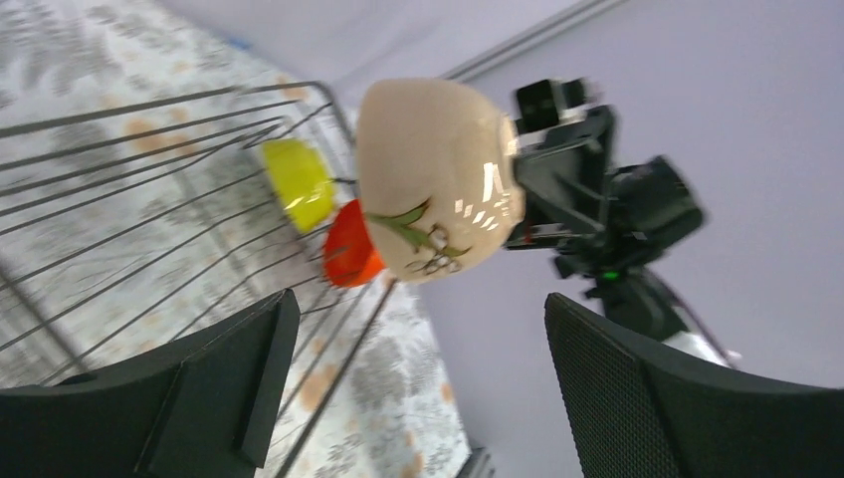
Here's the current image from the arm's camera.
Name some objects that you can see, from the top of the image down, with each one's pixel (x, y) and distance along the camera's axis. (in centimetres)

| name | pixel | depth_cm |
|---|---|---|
| yellow plastic cup | [297, 171] | 45.0 |
| metal wire dish rack | [126, 232] | 36.1 |
| red plastic cup | [350, 259] | 51.1 |

